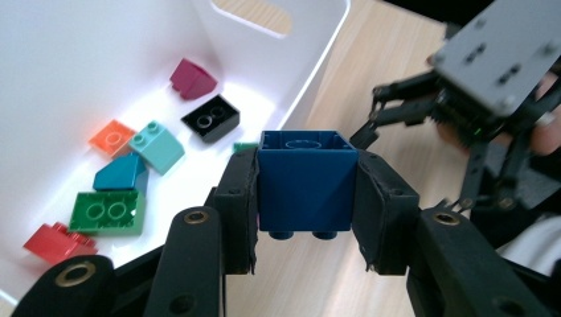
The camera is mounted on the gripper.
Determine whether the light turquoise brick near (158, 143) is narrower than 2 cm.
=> No
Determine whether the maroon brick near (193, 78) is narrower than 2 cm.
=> No
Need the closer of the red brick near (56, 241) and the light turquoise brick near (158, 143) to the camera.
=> The red brick
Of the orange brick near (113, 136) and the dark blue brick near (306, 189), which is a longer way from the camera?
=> The orange brick
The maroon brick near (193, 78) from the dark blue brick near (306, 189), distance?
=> Around 24.1 cm
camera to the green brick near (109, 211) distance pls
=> Around 22.2 cm
